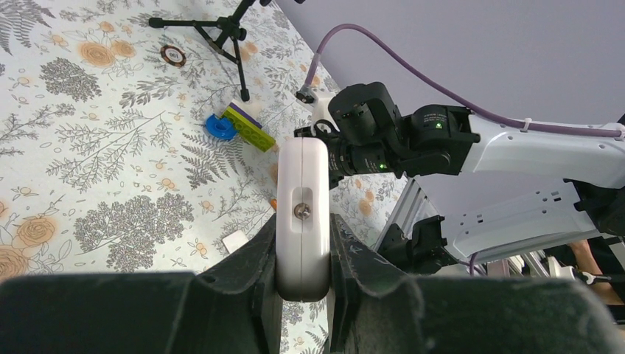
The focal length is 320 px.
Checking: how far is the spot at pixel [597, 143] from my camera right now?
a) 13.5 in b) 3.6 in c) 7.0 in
a)
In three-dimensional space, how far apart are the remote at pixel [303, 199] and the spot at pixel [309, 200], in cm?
0.2 cm
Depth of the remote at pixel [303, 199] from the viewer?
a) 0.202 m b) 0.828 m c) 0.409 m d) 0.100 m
d)
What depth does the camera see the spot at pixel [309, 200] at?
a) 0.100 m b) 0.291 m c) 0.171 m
a)
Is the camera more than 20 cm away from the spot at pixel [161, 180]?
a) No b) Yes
b)
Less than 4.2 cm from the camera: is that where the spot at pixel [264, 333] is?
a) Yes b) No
b)
